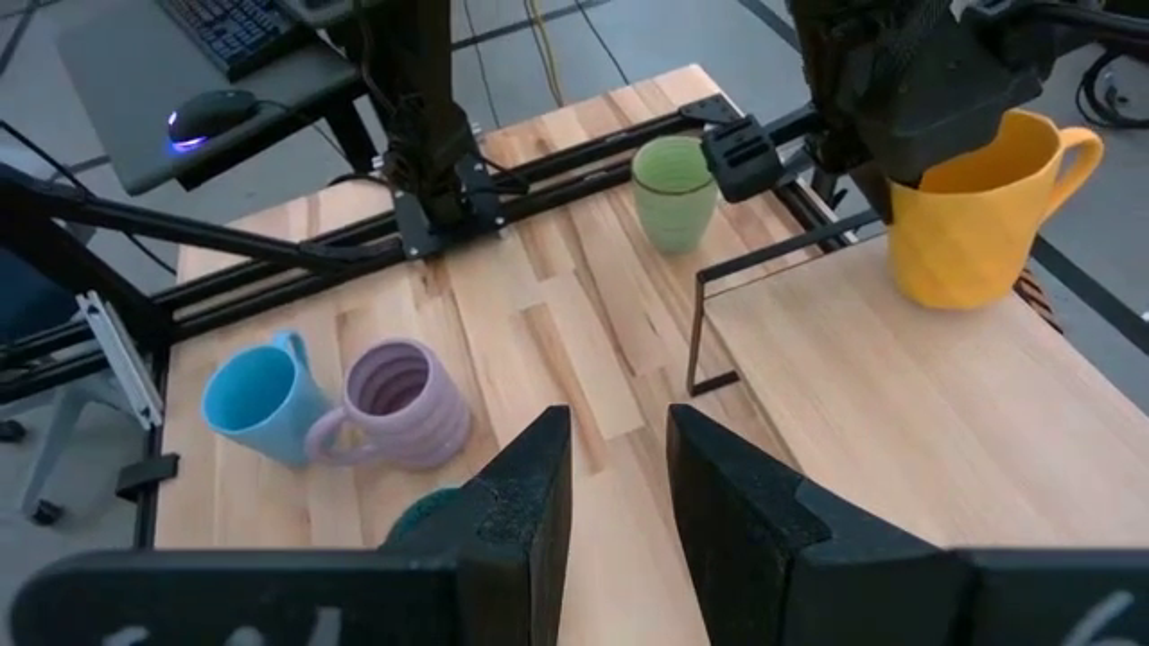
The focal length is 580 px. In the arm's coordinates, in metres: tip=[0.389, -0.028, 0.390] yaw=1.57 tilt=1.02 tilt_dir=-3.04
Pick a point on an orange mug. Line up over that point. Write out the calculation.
Orange mug: pixel (982, 200)
Where the gripper would land: below the image
Error right in the image ≈ 0.191 m
Error up in the image ≈ 0.189 m
Image right, in the arm's axes = (cos(yaw), sin(yaw)) = (cos(1.57), sin(1.57)) = (0.001, 1.000)
Image up, in the arm's axes = (-sin(yaw), cos(yaw)) = (-1.000, 0.001)
Move = error right × image right + error up × image up = 0.191 × (0.001, 1.000) + 0.189 × (-1.000, 0.001) = (-0.189, 0.191) m
Target = tip + move = (0.389, -0.028) + (-0.189, 0.191) = (0.200, 0.163) m
Distance to move = √((-0.189)² + 0.191²) = 0.269 m
Lined up to begin with (within 0.02 m)? 0.269 ≥ 0.02, so no
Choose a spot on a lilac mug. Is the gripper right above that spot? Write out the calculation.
Lilac mug: pixel (421, 422)
Where the gripper would land: below the image
Error right in the image ≈ -0.184 m
Error up in the image ≈ 0.174 m
Image right, in the arm's axes = (cos(yaw), sin(yaw)) = (cos(1.57), sin(1.57)) = (0.001, 1.000)
Image up, in the arm's axes = (-sin(yaw), cos(yaw)) = (-1.000, 0.001)
Move = error right × image right + error up × image up = -0.184 × (0.001, 1.000) + 0.174 × (-1.000, 0.001) = (-0.174, -0.184) m
Target = tip + move = (0.389, -0.028) + (-0.174, -0.184) = (0.215, -0.212) m
Distance to move = √((-0.174)² + (-0.184)²) = 0.253 m
Lined up (within 0.02 m)? 0.253 ≥ 0.02, so no
